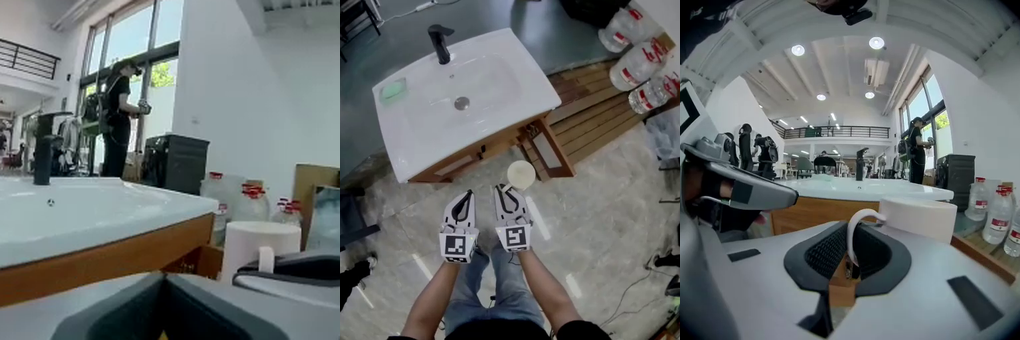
the mug at (260, 240)–point (141, 41) distance (centimeters):
464
point (151, 71) vs the mug at (260, 240) nearer camera:
mug at (260, 240)
point (151, 71)–point (259, 70) distance (centimeters):
213
